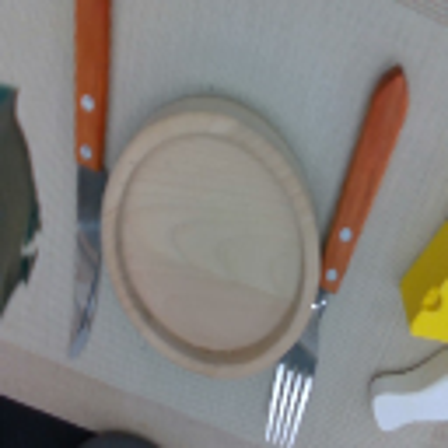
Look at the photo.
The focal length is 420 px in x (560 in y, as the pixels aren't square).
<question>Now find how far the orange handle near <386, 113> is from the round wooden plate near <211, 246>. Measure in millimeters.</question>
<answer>Around 109 millimeters, point to point.</answer>
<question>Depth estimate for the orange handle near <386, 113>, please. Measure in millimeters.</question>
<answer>About 208 millimeters from the camera.</answer>
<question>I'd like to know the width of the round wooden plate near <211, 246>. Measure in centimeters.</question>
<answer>Somewhere near 12.5 centimeters.</answer>
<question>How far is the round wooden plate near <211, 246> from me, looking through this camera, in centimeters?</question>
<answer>The camera is 25.3 centimeters from the round wooden plate near <211, 246>.</answer>
